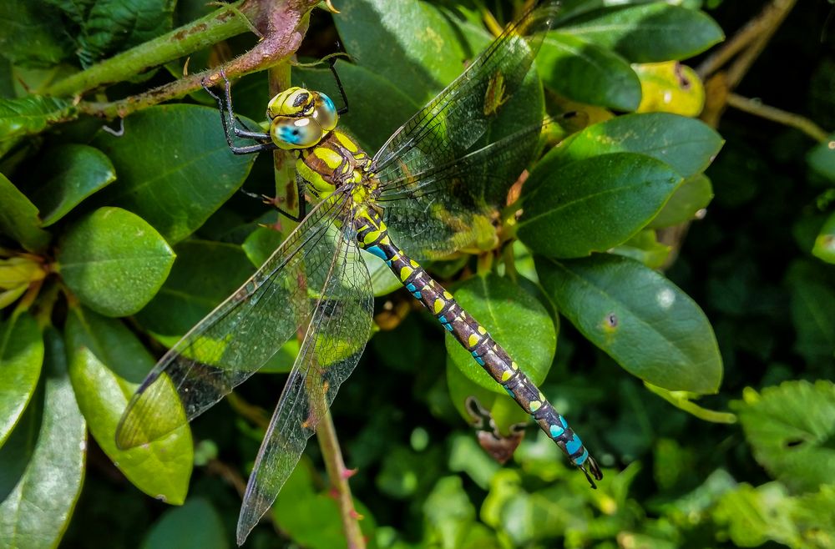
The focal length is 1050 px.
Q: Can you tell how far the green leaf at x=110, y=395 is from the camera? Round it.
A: 17 cm
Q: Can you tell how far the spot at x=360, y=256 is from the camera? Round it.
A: 19 cm
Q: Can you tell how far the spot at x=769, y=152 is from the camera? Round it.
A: 25 cm
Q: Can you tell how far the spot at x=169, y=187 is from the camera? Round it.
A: 17 cm
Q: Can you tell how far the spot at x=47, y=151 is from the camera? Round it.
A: 17 cm
